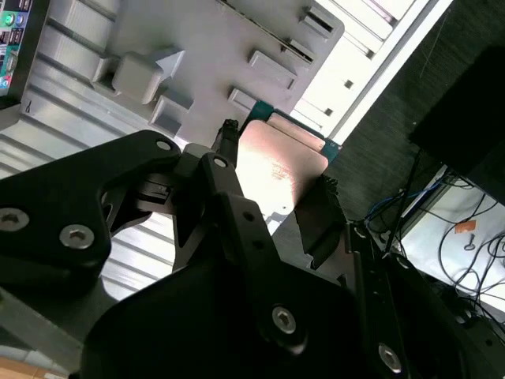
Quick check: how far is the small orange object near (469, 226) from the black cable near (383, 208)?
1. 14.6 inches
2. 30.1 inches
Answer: 1
